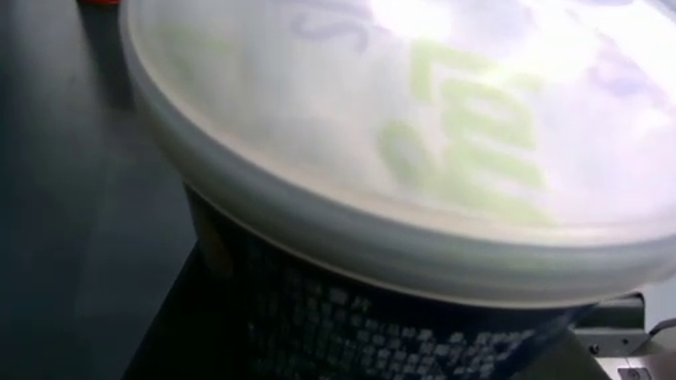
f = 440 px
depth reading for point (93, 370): 19.3 cm.
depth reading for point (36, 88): 31.5 cm.
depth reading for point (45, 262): 22.1 cm.
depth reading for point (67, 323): 20.3 cm.
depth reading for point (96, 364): 19.5 cm.
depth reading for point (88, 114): 30.5 cm.
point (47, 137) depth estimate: 28.3 cm.
